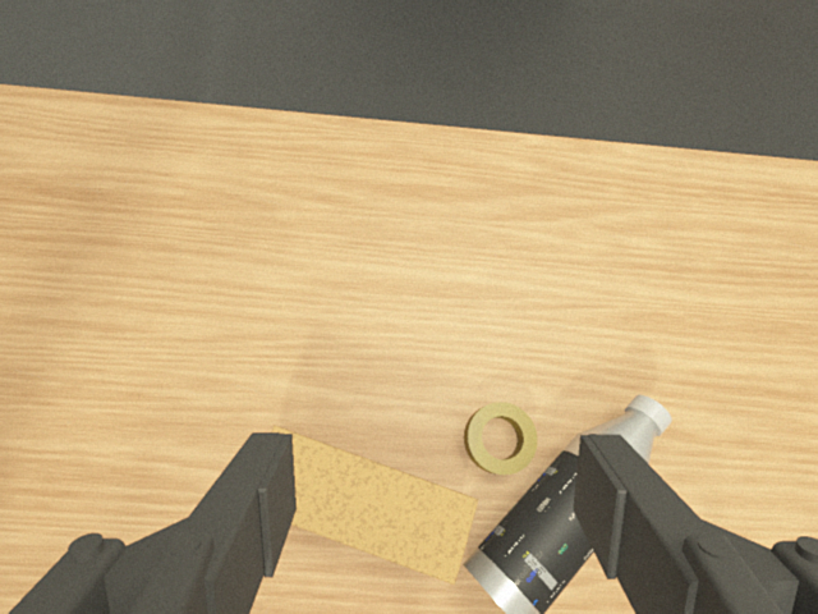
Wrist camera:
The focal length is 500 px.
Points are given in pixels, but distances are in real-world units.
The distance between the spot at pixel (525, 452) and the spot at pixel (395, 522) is 116 mm.
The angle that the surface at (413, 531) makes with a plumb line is 90 deg.
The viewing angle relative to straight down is 17 deg.
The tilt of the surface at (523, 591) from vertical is 87 deg.
